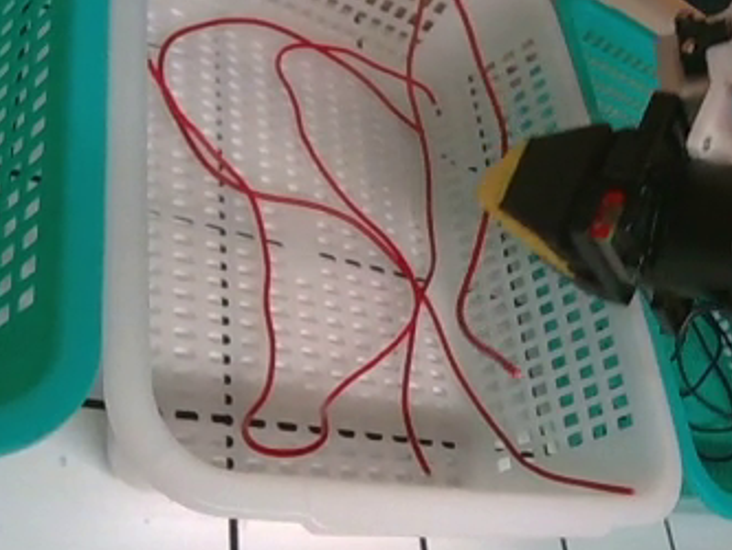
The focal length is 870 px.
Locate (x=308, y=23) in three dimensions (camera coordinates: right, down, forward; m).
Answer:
(-0.033, -0.150, 0.529)

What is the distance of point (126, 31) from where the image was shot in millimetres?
316

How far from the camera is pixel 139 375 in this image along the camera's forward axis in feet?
0.84

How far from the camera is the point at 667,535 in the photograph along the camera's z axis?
0.52m

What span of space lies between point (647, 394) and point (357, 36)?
28.4cm

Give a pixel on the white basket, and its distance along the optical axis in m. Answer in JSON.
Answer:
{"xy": [403, 500], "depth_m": 0.288}

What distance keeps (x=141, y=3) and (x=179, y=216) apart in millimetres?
117

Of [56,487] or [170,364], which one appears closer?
[56,487]

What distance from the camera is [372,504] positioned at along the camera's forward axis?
0.28 metres

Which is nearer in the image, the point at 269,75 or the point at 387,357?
the point at 387,357

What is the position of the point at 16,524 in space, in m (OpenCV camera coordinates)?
(-0.123, 0.089, 0.320)

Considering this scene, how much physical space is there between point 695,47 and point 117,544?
302 millimetres

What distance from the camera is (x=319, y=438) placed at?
1.321ft

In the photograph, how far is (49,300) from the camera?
25.6cm

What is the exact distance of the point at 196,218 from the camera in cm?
42.5

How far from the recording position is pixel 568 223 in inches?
13.68

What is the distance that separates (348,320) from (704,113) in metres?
0.20

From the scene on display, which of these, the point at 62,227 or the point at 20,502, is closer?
the point at 62,227
